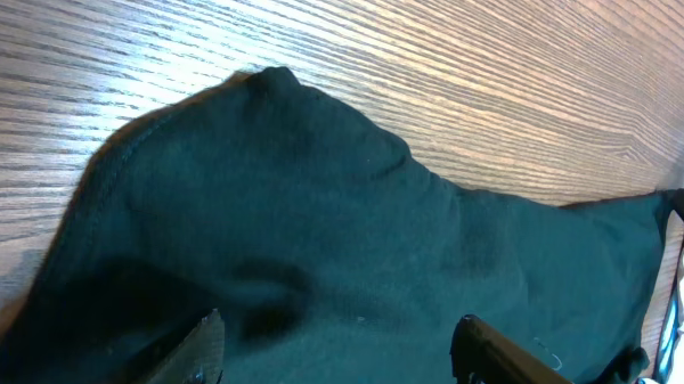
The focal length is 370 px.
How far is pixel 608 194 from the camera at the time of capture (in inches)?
13.84

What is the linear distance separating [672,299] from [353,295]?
0.606 m

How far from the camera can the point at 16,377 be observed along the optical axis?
0.114 metres

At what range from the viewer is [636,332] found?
0.449m

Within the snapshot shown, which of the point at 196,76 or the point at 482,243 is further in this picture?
the point at 482,243

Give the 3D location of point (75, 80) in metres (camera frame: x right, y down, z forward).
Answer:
(-0.083, -0.035, 0.115)

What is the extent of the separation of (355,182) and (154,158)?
78 millimetres

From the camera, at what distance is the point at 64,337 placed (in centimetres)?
11.9

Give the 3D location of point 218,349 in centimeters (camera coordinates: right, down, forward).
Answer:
(-3.1, 4.0, 9.3)

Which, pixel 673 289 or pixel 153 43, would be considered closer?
pixel 153 43

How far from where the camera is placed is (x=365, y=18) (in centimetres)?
17.0

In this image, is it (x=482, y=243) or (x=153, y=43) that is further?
(x=482, y=243)

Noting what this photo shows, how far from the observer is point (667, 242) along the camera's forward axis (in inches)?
18.88

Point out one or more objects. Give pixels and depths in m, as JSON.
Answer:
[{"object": "black fabric", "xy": [316, 196], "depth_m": 0.154}]

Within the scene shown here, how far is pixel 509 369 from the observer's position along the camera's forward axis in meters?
0.066

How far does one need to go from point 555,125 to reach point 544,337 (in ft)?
0.588

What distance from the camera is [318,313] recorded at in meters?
0.160

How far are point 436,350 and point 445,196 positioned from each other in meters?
0.091
